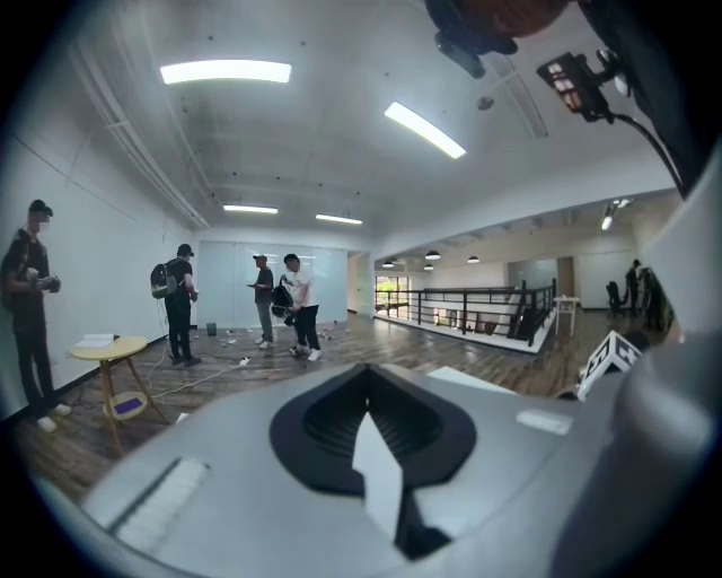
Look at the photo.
- the point at column 407, row 211 camera distance: 4.1 metres
- depth of the point at column 461, row 227: 2.8 metres
- lens-to-point at column 343, row 187 distance: 3.7 metres
- distance from the point at column 368, row 265 to the point at column 407, row 211: 2.1 metres
- depth reading for the point at column 364, row 146: 2.4 metres
- the point at column 368, row 265 depth: 5.5 metres
- the point at column 381, row 266 depth estimate: 5.5 metres
